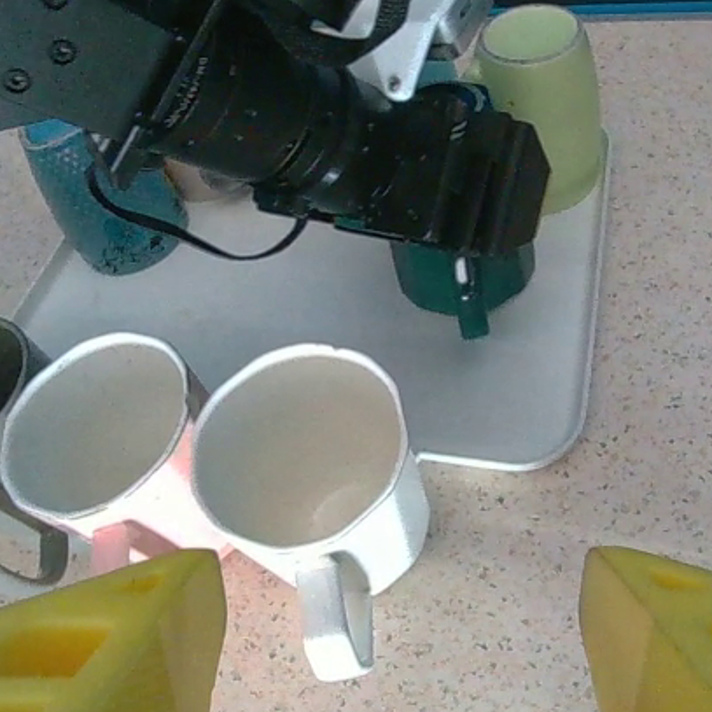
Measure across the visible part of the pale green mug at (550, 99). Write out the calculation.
Actual size ~ 11.9 cm
Opposite edges: (507, 11), (594, 186)
Size in the image = sqrt((594 - 507)**2 + (186 - 11)**2) = 195 px
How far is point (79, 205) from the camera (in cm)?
43.3
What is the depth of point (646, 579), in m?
0.078
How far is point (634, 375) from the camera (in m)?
0.363
